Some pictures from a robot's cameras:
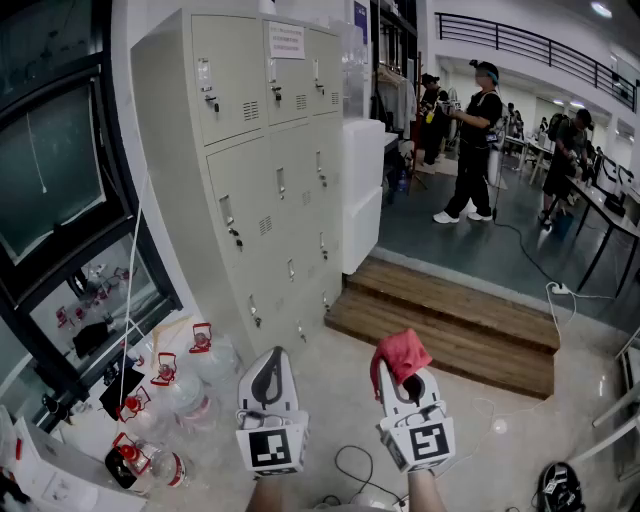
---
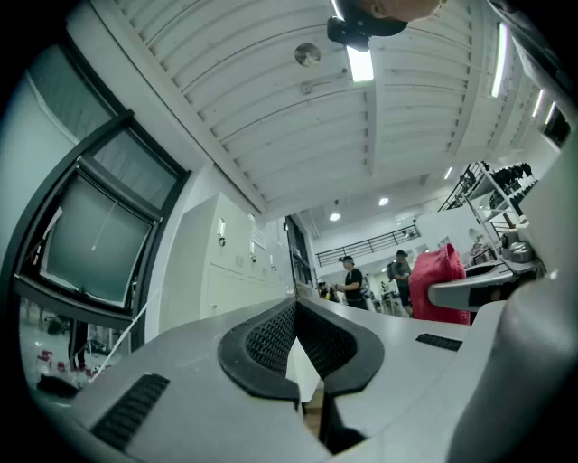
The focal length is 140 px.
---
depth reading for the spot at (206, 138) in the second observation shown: 119 cm
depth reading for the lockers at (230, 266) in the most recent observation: 68 cm
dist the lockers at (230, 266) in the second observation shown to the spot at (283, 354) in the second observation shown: 68 cm
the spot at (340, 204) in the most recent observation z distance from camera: 577 cm
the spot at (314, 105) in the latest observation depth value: 116 cm
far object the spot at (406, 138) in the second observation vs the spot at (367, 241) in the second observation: the spot at (367, 241) in the second observation
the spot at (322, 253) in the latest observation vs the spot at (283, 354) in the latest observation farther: the spot at (322, 253) in the latest observation
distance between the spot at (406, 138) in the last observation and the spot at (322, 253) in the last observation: 575 cm
